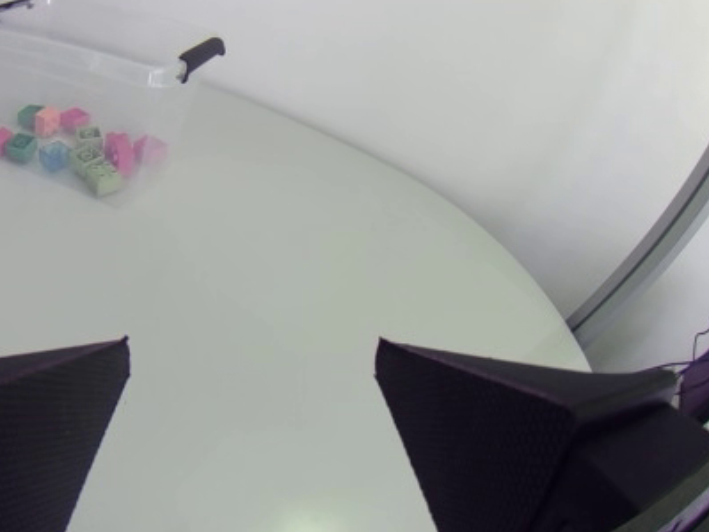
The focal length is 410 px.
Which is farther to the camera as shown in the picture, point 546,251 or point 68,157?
point 546,251

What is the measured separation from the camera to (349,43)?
0.640 meters

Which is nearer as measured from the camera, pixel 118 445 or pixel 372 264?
pixel 118 445

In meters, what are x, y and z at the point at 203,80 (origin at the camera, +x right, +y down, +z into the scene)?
(-0.283, -0.367, 0.696)

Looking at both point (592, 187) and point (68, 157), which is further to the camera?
point (592, 187)

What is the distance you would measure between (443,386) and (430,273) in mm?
502

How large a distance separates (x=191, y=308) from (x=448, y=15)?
619 mm

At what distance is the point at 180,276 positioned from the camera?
366 millimetres

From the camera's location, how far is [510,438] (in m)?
0.058

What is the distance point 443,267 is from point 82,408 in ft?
1.852

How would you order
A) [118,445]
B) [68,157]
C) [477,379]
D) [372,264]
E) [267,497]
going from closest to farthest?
[477,379] < [118,445] < [267,497] < [68,157] < [372,264]

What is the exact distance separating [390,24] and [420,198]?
31.5 centimetres

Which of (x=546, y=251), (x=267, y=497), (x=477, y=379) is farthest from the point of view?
(x=546, y=251)

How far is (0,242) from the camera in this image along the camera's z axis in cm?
27.6

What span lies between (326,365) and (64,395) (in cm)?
32.8

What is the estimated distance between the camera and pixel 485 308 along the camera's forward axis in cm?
57.8

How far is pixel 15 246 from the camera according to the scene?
0.283m

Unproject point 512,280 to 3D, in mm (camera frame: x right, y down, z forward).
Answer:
(284, 27, 684)

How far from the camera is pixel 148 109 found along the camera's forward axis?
0.985ft

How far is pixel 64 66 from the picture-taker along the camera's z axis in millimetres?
249

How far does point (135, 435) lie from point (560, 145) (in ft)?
2.694

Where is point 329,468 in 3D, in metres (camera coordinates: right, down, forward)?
(-0.013, 0.168, 0.307)

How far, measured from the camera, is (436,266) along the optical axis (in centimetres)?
59.1
